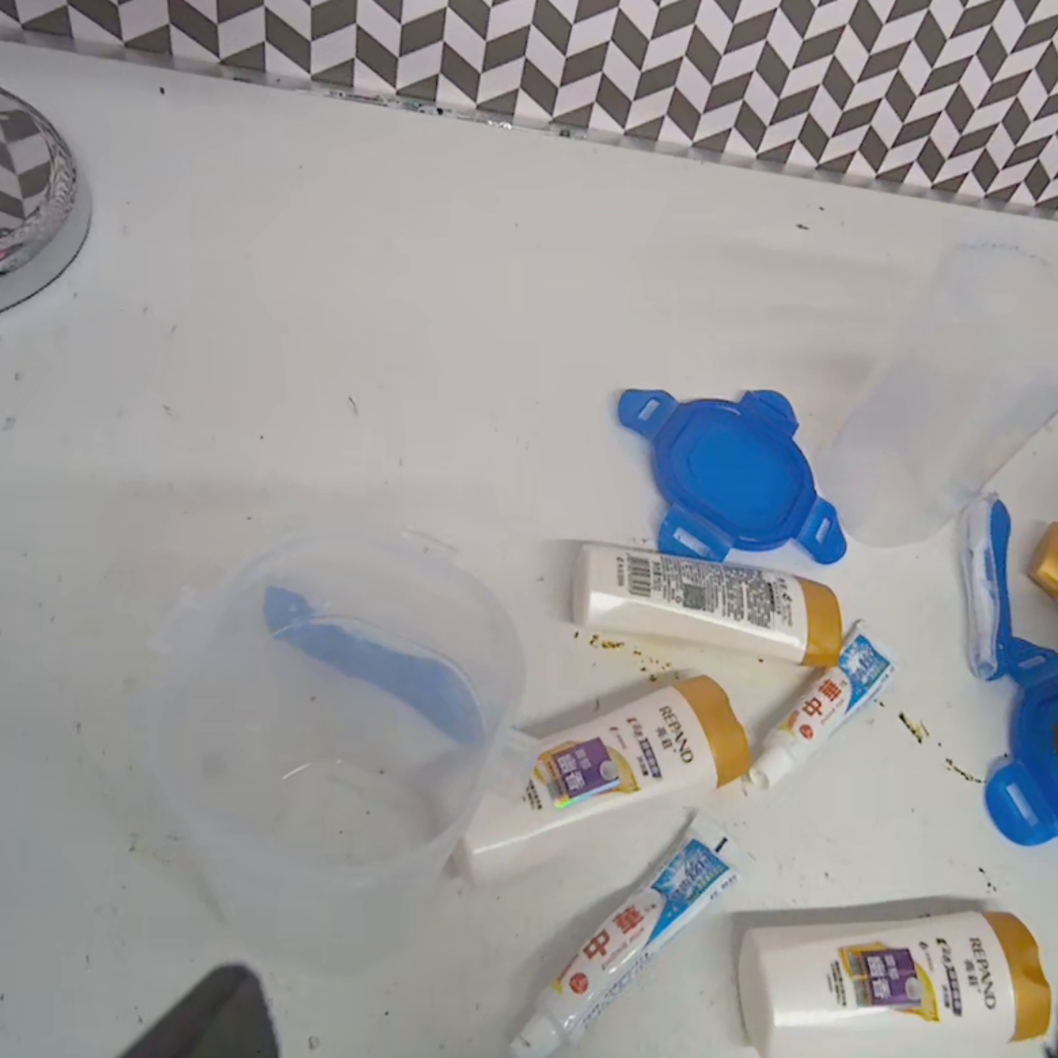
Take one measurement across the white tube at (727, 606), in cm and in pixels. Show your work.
Real size ≈ 12.2 cm
Opposite edges: (574, 581), (839, 625)
Apparent size = √((839 - 574)² + (625 - 581)²) = 269 px
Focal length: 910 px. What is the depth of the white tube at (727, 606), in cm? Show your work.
Distance from the camera = focal length · real size / apparent size = 910 · 12.2 / 269 = 41.3 cm
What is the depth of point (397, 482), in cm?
41.3
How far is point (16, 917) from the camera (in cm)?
28.4
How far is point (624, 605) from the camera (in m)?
0.384
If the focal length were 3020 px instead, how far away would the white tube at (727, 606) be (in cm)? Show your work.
Distance from the camera = focal length · real size / apparent size = 3020 · 12.2 / 269 = 137.0 cm
